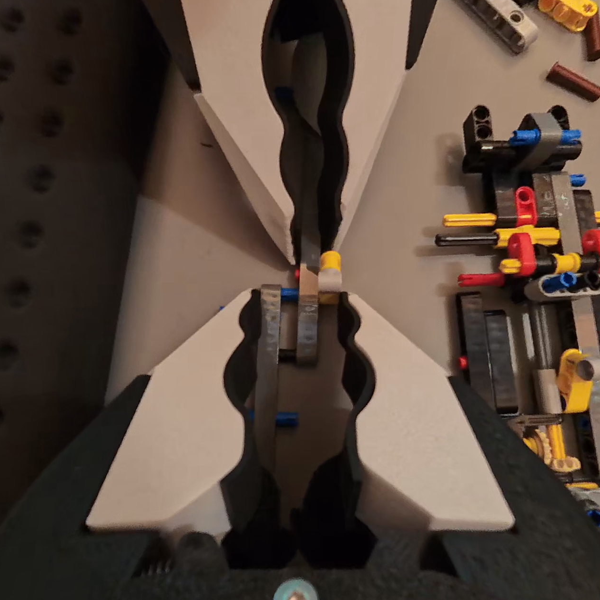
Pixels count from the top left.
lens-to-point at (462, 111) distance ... 17.4 cm
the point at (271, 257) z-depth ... 16.0 cm
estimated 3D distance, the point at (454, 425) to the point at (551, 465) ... 8.3 cm
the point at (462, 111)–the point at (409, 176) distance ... 3.8 cm
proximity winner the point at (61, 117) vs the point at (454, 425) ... the point at (454, 425)
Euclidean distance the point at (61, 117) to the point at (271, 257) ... 9.4 cm
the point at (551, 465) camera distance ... 12.9 cm
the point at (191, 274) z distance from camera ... 15.9 cm
